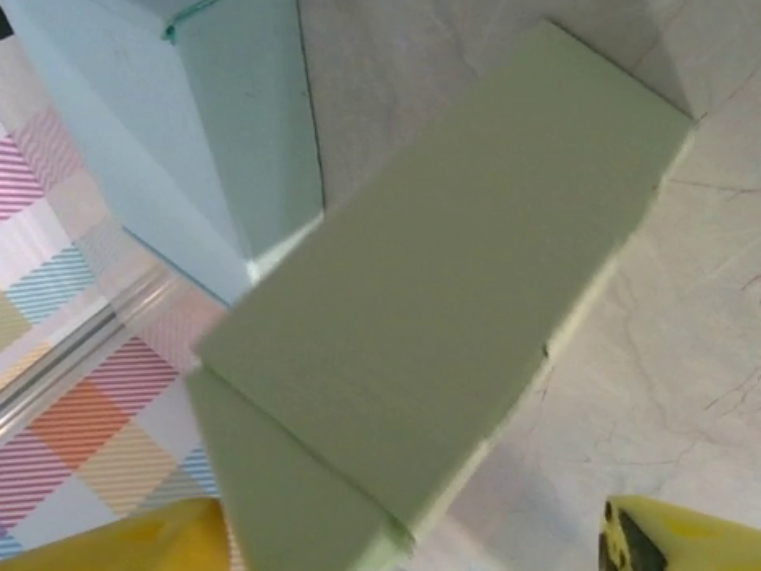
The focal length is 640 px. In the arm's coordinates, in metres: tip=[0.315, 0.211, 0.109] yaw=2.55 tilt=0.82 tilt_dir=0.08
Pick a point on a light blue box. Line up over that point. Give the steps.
Light blue box: at (158, 28)
Where the gripper would land: (411, 529)
Gap right in the picture: about -0.125 m
Gap up in the picture: about 0.008 m
Picture right, in the arm's axes = (cos(yaw), sin(yaw)) = (cos(2.55), sin(2.55)) = (-0.830, 0.558)
Picture up, in the arm's axes = (-sin(yaw), cos(yaw)) = (-0.558, -0.830)
Move = gap right * picture right + gap up * picture up = -0.125 * (-0.830, 0.558) + 0.008 * (-0.558, -0.830) = (0.099, -0.076) m
Target = tip + move = (0.315, 0.211) + (0.099, -0.076) = (0.414, 0.135) m
Distance to move = sqrt(0.099^2 + (-0.076)^2) = 0.125 m
Already lined up (within 0.02 m)? 0.125 >= 0.02, so no
